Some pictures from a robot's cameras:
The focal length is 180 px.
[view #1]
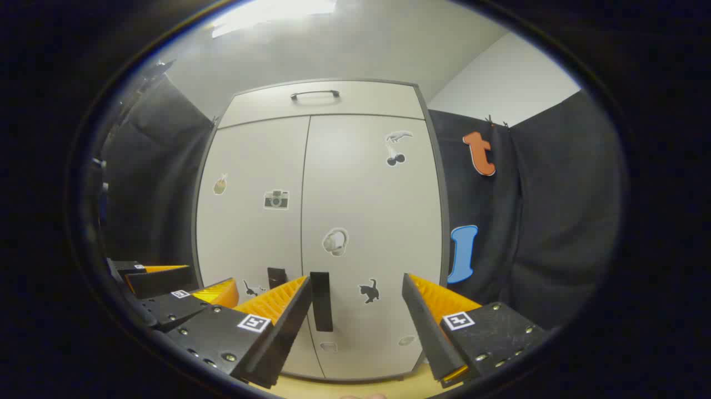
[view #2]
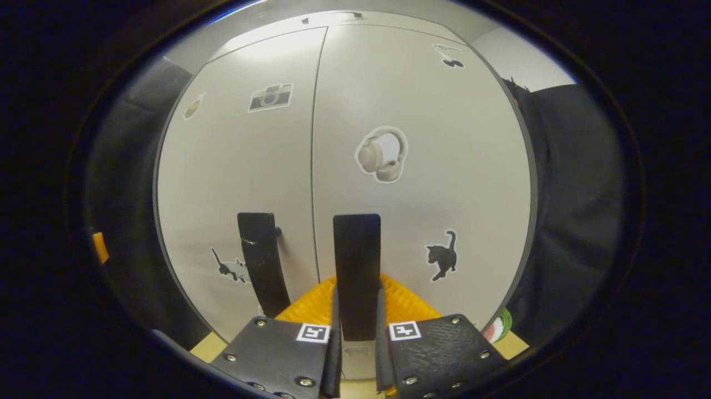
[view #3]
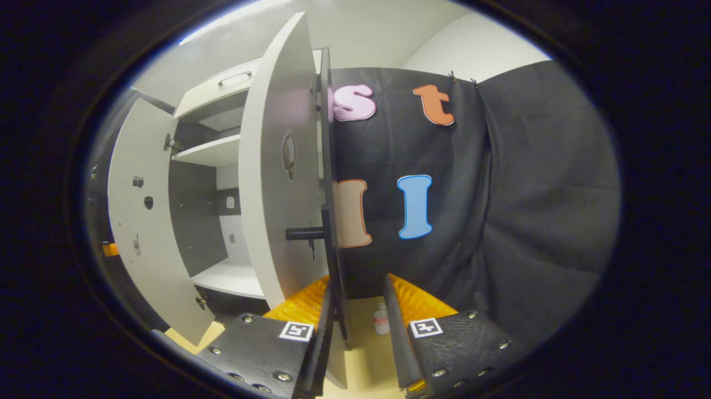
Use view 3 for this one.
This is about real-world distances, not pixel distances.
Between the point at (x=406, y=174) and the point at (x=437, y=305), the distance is 0.44 meters.
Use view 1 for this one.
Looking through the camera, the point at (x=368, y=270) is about 0.24 meters away.
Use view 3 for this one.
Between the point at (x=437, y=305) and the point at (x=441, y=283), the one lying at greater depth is the point at (x=441, y=283).
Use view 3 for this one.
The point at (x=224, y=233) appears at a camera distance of 0.44 meters.
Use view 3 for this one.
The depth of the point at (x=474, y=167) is 0.46 meters.
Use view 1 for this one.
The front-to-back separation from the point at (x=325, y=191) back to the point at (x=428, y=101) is 1.21 meters.
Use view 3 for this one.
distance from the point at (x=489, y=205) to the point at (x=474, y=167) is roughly 0.15 meters
